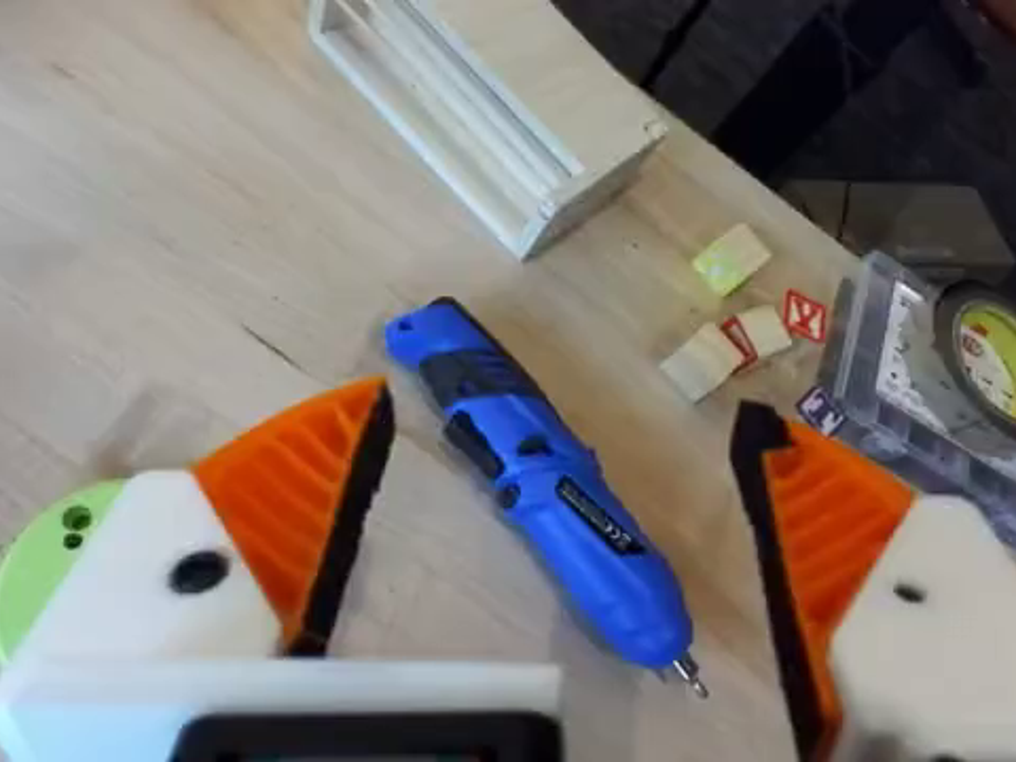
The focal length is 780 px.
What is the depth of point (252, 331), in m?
0.368
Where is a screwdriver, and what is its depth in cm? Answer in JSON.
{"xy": [538, 485], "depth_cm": 35.0}
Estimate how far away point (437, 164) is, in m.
0.443
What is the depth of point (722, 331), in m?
0.445
